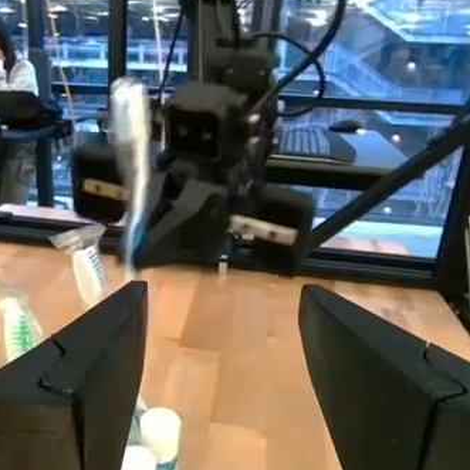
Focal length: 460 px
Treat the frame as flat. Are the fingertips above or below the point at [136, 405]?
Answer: above
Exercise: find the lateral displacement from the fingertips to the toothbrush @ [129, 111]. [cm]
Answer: 3.8 cm left
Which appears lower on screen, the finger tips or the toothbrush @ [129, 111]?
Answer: the finger tips
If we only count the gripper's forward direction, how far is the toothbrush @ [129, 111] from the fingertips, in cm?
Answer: about 15.7 cm
